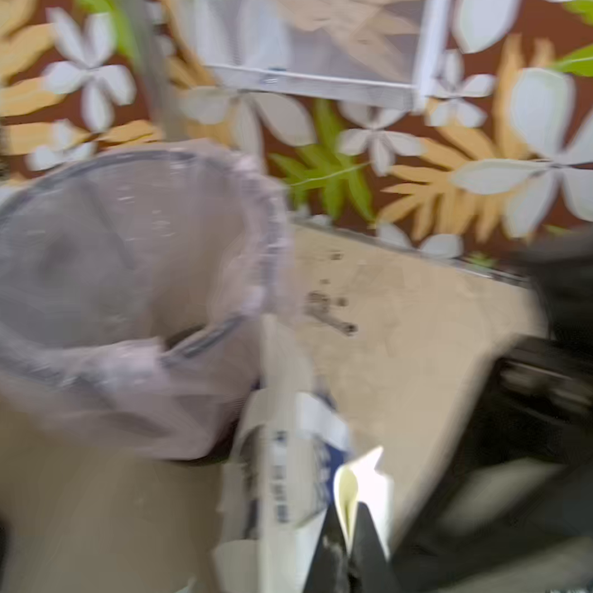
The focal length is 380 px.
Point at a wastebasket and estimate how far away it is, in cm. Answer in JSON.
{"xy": [127, 267], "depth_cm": 42.3}
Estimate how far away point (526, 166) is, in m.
0.564
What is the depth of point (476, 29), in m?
0.460
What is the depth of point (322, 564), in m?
0.073
